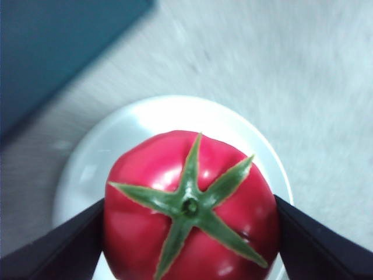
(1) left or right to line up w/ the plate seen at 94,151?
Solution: left
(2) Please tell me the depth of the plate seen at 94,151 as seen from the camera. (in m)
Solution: 0.220
